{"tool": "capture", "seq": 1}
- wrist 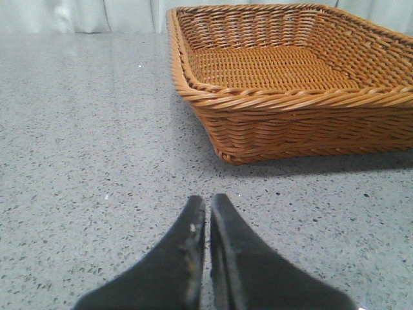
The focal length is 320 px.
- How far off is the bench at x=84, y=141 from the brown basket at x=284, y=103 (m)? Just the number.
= 0.172
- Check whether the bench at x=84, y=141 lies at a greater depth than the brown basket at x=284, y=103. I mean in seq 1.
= yes
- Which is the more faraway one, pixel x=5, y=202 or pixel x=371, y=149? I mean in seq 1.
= pixel x=371, y=149
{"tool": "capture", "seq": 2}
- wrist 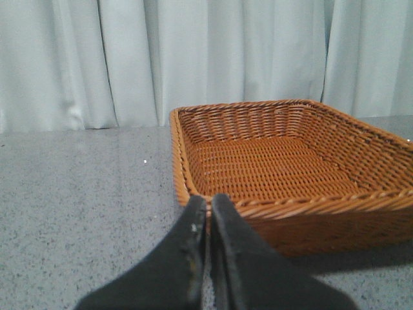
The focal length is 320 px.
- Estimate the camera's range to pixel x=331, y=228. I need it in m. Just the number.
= 0.231
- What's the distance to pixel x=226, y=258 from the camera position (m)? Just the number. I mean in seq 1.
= 0.072
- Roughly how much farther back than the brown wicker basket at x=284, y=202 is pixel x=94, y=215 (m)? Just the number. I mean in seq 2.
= 0.118
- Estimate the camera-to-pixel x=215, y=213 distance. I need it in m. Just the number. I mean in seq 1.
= 0.095
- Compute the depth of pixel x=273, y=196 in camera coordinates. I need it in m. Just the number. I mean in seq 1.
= 0.214
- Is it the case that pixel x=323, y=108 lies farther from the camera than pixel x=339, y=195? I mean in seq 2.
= yes
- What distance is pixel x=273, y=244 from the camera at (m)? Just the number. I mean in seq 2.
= 0.235
